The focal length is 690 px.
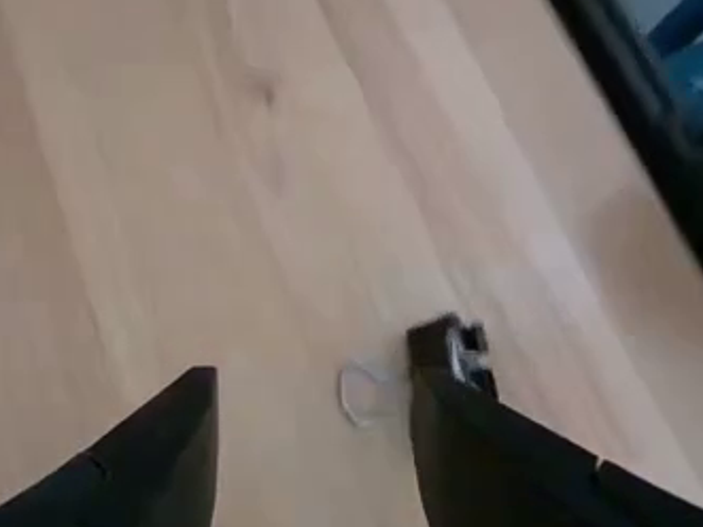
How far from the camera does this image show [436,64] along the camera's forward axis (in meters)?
0.235

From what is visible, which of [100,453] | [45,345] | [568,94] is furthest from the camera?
[568,94]

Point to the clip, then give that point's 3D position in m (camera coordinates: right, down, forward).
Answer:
(440, 345), at (0.022, 0.021, 0.182)

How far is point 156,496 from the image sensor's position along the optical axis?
64 millimetres

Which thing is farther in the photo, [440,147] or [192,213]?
[440,147]

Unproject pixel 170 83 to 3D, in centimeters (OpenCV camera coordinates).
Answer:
(-5.1, -5.0, 18.9)

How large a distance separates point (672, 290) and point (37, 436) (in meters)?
0.198

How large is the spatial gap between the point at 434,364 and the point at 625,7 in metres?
0.177

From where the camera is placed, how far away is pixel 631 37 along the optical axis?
274 mm

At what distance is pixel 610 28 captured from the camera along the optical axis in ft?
0.893

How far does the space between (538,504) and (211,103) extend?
0.499 feet

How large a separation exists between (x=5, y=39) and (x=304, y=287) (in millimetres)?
104

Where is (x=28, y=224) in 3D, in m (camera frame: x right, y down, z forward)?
(-0.078, -0.010, 0.156)

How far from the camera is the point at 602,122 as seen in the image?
0.258m

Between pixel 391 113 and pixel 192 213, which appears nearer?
pixel 192 213

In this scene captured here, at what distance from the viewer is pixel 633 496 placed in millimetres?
69

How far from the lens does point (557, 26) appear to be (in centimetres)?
27.0

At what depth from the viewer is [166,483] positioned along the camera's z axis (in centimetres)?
6.7
